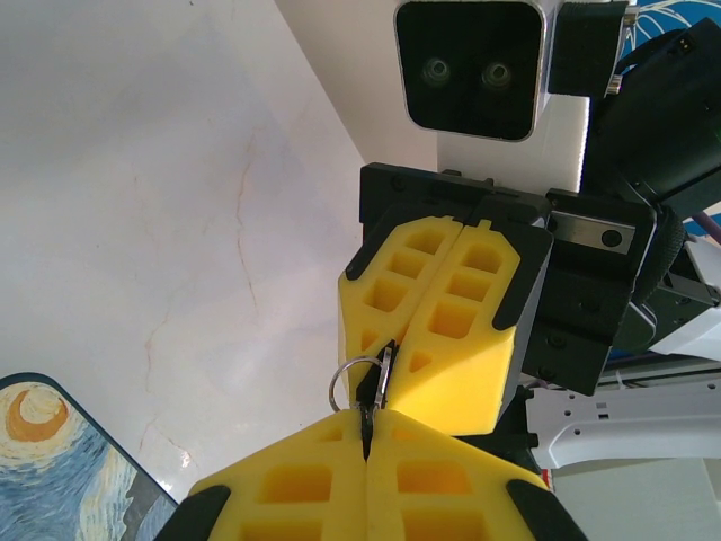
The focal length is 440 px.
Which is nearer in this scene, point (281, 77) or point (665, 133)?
point (665, 133)

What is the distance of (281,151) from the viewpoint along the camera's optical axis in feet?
1.520

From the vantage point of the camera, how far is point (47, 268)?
0.248 meters

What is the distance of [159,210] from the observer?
1.052 feet

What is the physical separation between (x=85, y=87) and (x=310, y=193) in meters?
0.237

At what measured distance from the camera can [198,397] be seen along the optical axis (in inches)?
12.09

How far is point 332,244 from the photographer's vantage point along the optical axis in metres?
0.500

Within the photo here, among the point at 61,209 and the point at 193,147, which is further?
the point at 193,147

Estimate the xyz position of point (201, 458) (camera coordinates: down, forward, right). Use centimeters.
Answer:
(12.7, 29.7, -10.8)

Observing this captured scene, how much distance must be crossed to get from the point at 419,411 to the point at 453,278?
0.038 metres

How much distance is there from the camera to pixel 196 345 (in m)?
0.317

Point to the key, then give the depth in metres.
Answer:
[385,377], 0.105 metres

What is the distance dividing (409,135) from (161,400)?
48.6 cm

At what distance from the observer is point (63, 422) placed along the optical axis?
0.169m

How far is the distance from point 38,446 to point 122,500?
0.041 metres

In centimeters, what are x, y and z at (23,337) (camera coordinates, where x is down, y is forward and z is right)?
(3.5, 23.0, -17.7)

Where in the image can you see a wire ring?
(341,382)

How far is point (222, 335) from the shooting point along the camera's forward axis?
1.111ft

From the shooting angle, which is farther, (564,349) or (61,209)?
(61,209)
